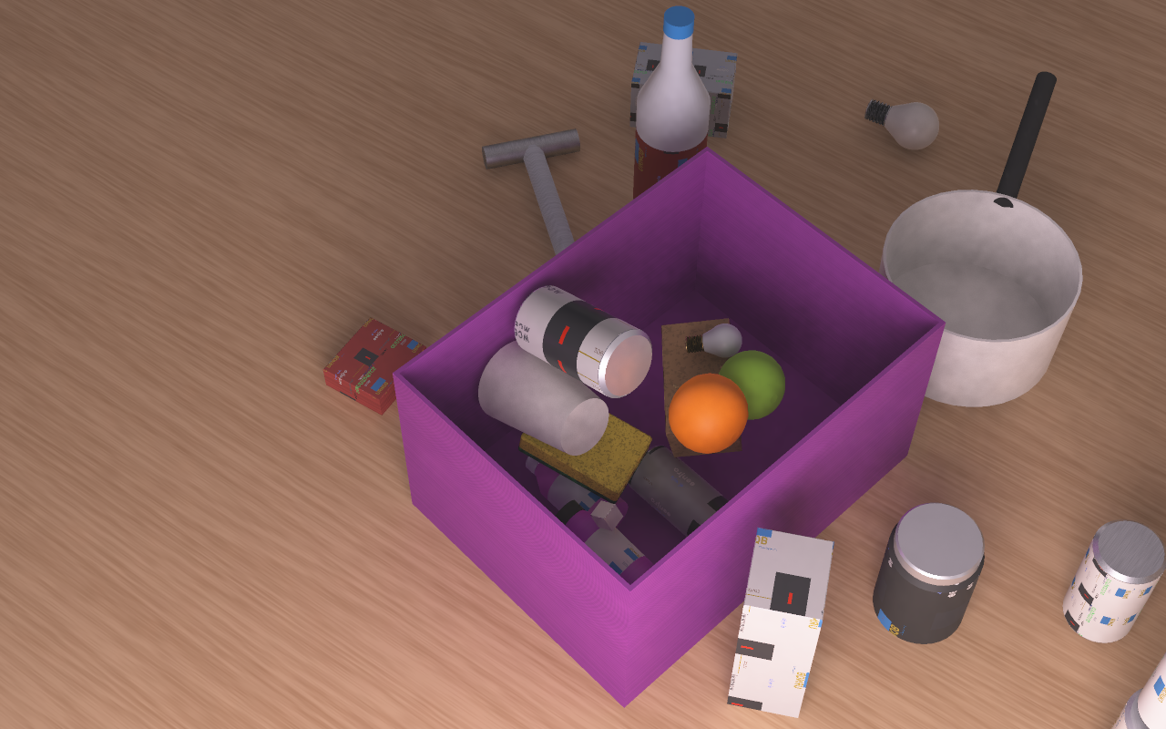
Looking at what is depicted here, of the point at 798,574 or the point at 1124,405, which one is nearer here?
the point at 798,574

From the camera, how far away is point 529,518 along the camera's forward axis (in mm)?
1427

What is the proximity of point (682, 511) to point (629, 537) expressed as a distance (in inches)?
2.60

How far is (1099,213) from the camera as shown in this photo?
188.4cm

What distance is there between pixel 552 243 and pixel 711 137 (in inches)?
10.05

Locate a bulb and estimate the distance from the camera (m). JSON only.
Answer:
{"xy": [905, 122], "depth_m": 1.904}

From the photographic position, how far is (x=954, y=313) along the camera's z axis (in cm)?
179.3

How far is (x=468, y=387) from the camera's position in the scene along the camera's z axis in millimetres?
1585

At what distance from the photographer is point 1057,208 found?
6.196 ft

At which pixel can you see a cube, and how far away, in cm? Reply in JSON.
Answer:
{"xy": [607, 516], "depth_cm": 153.2}

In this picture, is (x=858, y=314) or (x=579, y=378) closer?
(x=579, y=378)

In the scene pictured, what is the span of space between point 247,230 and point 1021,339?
0.845m

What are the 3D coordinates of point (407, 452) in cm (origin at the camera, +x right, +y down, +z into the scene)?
(-16.5, 8.3, 157.4)

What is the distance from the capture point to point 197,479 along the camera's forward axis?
1.671 metres

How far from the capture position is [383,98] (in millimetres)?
1988

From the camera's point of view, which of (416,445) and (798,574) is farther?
(416,445)

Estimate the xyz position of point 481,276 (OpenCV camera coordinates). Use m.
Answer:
(-0.111, -0.096, 1.827)

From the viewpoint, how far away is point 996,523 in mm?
1644

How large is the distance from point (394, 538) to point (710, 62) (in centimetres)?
67.8
